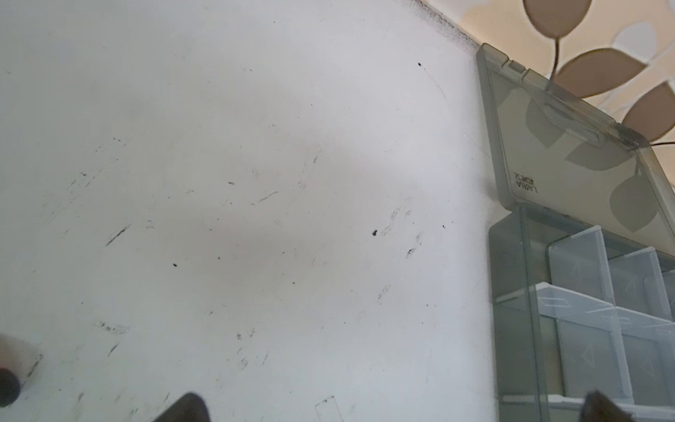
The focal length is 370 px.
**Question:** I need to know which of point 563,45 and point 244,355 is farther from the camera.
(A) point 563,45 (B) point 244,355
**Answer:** A

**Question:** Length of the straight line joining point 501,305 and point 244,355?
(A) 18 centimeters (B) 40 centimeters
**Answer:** A

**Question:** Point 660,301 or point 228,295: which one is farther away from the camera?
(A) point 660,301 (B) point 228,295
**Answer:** A

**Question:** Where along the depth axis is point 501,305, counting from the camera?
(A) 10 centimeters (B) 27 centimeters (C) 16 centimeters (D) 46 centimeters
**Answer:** B

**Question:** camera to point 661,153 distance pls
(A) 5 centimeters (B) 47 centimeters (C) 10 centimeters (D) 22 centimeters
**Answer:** B

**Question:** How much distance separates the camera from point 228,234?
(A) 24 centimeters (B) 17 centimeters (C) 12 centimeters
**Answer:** A

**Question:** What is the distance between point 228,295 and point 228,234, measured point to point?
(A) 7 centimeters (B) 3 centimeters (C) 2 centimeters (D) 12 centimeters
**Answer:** B

